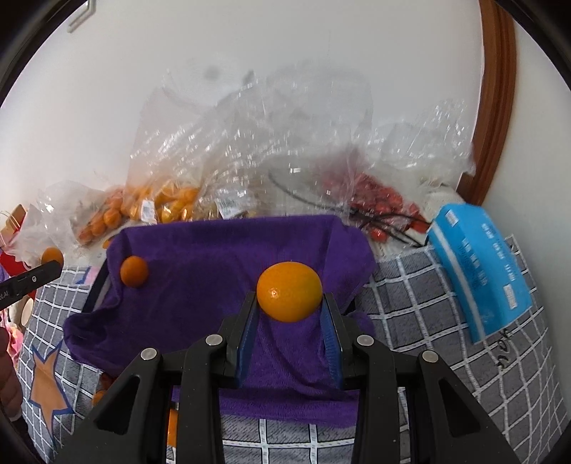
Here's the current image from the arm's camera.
Q: So how far away from us is the spot at pixel (352, 307) in this picture? Round it.
A: 18 cm
Q: which of the spot at pixel (392, 276) and the spot at pixel (417, 120) does the camera see from farther away
A: the spot at pixel (417, 120)
Q: Measure the straight-line distance from the spot at pixel (345, 203) to the spot at pixel (417, 120). Round it.
A: 20 cm
Q: depth of the spot at pixel (345, 203)
Round it.
A: 26 cm
Q: Camera-wise, the spot at pixel (472, 254) or the spot at pixel (207, 160), which is closer?
A: the spot at pixel (472, 254)
Q: From where this photo was taken, how far away is the spot at pixel (328, 152)? Round it.
A: 20 cm
